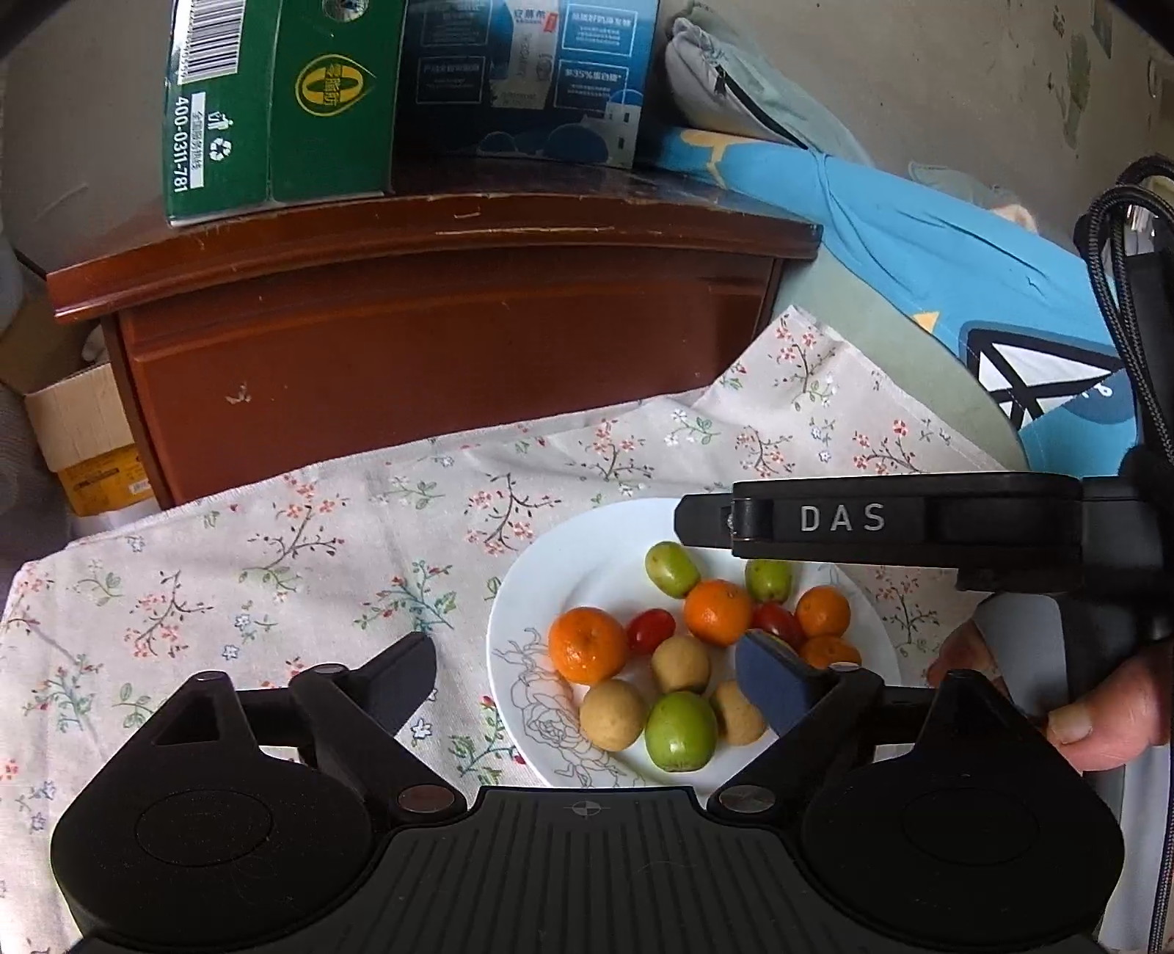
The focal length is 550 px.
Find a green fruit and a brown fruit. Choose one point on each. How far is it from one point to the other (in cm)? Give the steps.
Green fruit: pixel (681, 731), depth: about 19.6 cm
Brown fruit: pixel (613, 714), depth: about 19.9 cm
Gap across the image: about 2.7 cm
Depth gap = 19.9 - 19.6 = 0.3 cm
Total distance = sqrt(gap across the image^2 + depth gap^2) = sqrt(2.7^2 + 0.3^2) = 2.7 cm
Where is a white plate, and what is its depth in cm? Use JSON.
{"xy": [529, 588], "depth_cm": 26.2}
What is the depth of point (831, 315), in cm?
37.3
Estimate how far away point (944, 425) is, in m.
0.295
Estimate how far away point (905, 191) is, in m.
0.288
